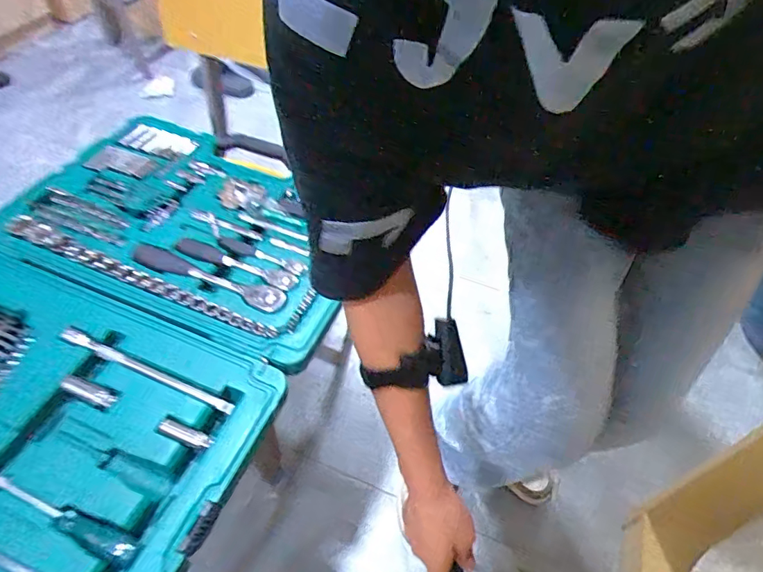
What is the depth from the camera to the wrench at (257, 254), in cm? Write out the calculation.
Opposite edges: (217, 240), (306, 271)
Physical size across the view ≈ 14.2 cm
Size in the image = √((306 − 217)² + (271 − 240)²) = 94 px
Focal length ≈ 490 px
Distance = focal length × physical size ÷ size in the image = 490 × 14.2 ÷ 94 = 74.0 cm
